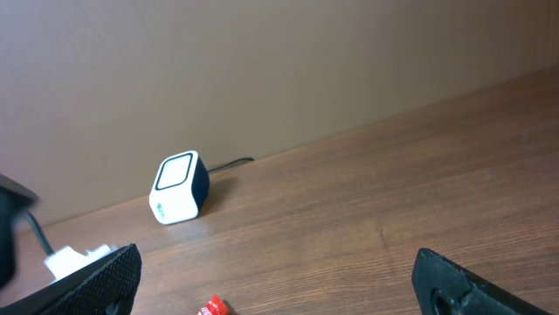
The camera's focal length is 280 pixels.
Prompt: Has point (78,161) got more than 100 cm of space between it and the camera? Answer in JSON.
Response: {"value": false}

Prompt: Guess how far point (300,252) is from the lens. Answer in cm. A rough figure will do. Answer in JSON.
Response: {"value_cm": 35}

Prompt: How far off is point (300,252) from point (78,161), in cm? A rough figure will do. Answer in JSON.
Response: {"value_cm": 59}

